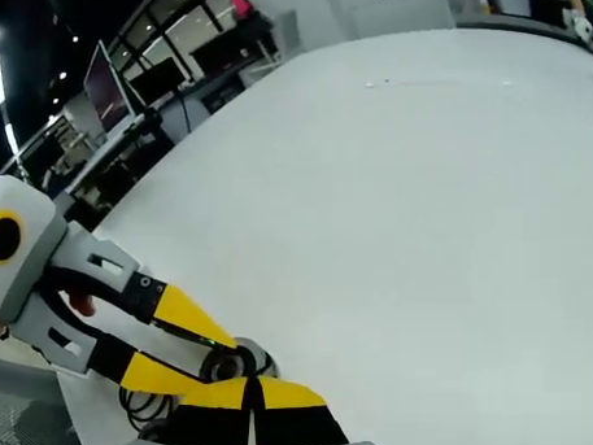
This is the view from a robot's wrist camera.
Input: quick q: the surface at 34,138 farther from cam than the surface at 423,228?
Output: Yep.
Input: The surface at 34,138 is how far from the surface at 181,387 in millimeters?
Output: 5741 mm.
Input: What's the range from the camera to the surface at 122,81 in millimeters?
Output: 489 mm.
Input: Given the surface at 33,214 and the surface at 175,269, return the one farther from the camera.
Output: The surface at 175,269.
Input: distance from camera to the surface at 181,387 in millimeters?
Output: 108 mm.
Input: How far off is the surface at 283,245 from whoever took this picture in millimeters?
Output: 211 mm.
